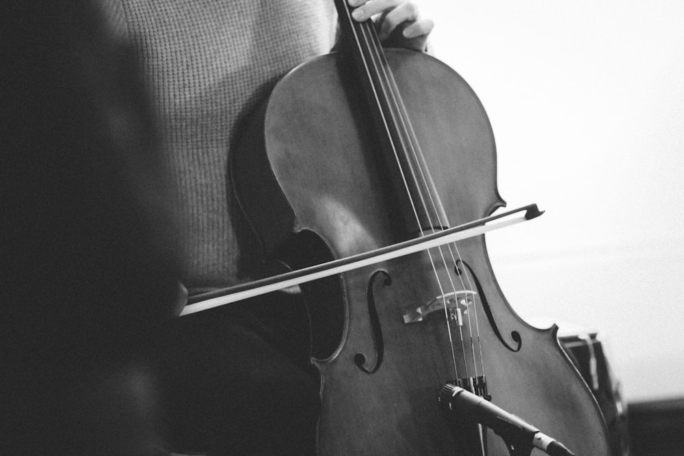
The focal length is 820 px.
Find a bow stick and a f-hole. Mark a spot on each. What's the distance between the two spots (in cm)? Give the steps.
Bow stick: pixel (358, 262), depth: about 103.5 cm
F-hole: pixel (374, 325), depth: about 105.0 cm
Offset across the image: about 8.5 cm
Depth offset = 105.0 - 103.5 = 1.5 cm
Total distance = sqrt(offset across the image^2 + depth offset^2) = sqrt(8.5^2 + 1.5^2) = 8.6 cm
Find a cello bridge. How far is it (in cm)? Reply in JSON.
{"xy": [442, 301], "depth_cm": 106.5}
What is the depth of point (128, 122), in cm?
70.1
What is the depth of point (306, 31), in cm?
138.3
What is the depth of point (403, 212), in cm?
115.3
